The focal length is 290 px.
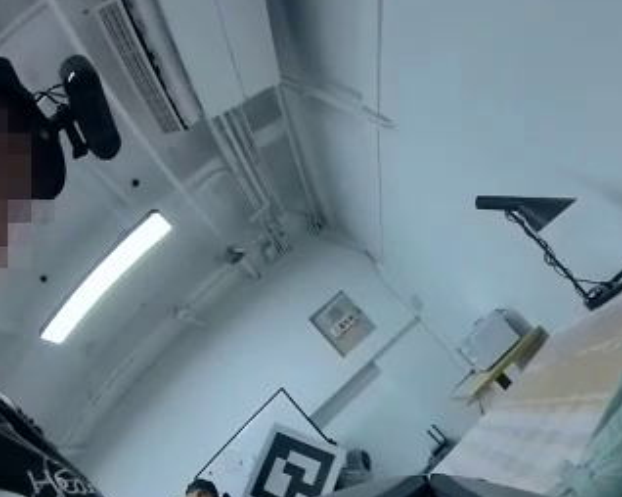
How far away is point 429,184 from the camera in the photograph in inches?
64.55

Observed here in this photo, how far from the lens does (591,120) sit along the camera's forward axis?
64.0 cm

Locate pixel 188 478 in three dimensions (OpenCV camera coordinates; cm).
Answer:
(-144.8, 216.1, 257.0)

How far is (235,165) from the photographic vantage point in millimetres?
2617

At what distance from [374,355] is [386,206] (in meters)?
1.480

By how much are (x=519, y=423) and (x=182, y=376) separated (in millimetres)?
3370

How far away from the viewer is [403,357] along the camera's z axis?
272.1cm

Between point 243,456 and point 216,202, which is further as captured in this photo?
point 216,202

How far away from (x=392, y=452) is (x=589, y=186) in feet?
8.797

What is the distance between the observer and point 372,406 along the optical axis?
8.353ft

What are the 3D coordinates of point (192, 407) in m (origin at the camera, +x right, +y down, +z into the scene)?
(-1.330, 1.535, 2.915)

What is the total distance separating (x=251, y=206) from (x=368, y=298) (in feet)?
4.931

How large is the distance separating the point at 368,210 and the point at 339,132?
2.341 ft

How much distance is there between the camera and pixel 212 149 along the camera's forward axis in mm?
2655

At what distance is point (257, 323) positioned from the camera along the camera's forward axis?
322.2cm

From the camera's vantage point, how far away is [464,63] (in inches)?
39.09

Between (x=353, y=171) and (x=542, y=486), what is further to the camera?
(x=353, y=171)

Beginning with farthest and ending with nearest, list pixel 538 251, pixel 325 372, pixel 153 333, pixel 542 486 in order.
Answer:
pixel 153 333, pixel 325 372, pixel 538 251, pixel 542 486

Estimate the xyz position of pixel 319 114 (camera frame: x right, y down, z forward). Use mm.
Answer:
(24, -1006, 2323)

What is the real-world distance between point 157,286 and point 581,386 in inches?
133.21

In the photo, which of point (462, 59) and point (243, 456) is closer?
point (462, 59)

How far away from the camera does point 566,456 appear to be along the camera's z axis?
227mm

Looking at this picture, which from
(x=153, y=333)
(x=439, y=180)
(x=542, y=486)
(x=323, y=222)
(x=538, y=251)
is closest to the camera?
(x=542, y=486)
